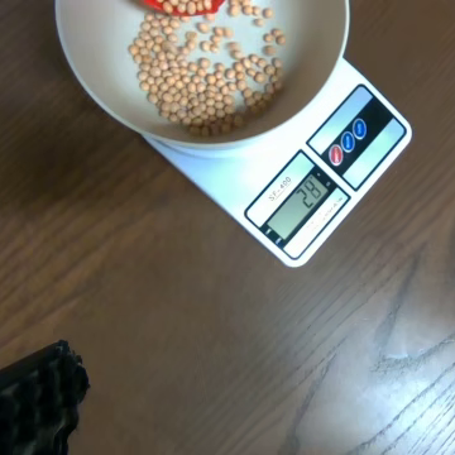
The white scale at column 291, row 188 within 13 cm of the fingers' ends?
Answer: No
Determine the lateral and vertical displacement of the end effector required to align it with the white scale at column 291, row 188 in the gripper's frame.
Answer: 1.1 cm to the right / 4.0 cm down
